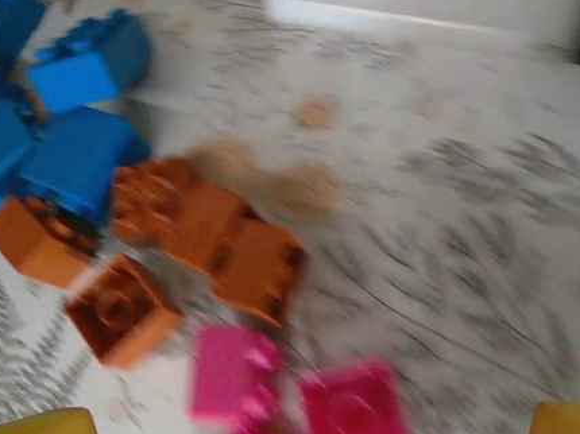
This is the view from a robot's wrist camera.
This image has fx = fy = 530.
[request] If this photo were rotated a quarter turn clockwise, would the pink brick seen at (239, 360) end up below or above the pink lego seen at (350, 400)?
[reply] above
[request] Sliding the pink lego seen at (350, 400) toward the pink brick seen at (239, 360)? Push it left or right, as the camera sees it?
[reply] left
